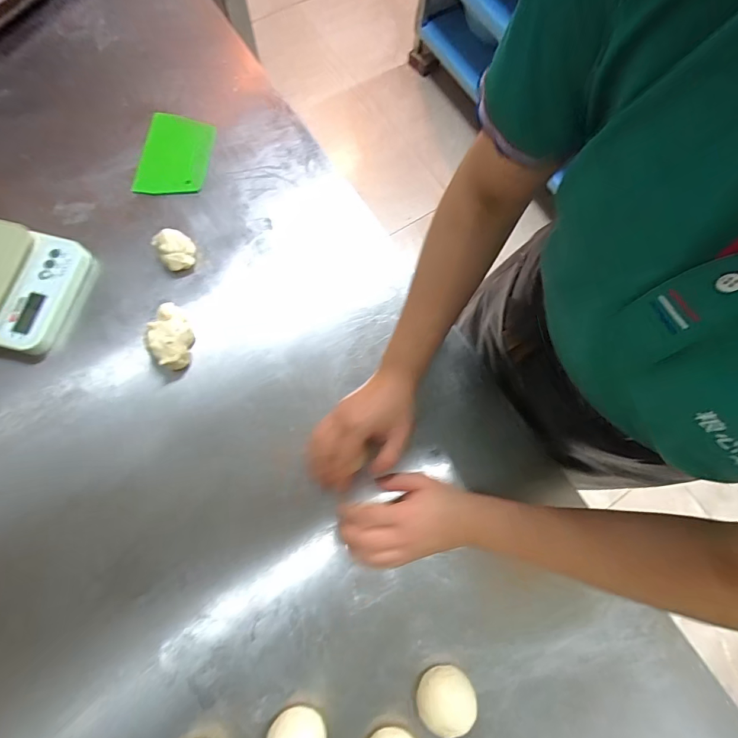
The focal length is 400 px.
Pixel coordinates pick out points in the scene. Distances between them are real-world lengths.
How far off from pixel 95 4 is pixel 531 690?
1140 mm

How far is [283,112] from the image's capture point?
23.43 inches

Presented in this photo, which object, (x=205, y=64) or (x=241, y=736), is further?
(x=205, y=64)

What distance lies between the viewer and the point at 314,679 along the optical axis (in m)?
0.41

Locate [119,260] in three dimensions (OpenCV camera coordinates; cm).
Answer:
(-33.0, -14.5, 52.7)

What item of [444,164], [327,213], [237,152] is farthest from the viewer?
[444,164]

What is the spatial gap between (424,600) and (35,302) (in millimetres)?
577

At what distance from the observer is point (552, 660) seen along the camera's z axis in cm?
42.6

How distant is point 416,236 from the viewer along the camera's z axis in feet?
5.29

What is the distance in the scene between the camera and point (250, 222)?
0.55 m

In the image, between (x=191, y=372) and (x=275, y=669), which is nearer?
(x=275, y=669)

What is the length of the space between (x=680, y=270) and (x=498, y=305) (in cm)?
33.1

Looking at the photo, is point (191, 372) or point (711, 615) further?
point (191, 372)

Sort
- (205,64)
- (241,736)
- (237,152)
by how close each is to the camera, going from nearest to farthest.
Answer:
(241,736) → (237,152) → (205,64)

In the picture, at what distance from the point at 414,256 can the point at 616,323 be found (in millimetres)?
1510

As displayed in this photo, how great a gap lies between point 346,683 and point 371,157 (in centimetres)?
164.9

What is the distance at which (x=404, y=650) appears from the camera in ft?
1.37

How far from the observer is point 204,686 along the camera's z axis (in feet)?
1.34

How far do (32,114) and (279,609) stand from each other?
30.09 inches

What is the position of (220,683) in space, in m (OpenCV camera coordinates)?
(-0.152, 0.321, 0.407)

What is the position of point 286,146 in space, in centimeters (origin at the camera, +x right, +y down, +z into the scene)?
(-12.0, -32.6, 58.1)

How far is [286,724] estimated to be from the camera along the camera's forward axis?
38.4 cm

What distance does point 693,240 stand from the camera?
180 millimetres
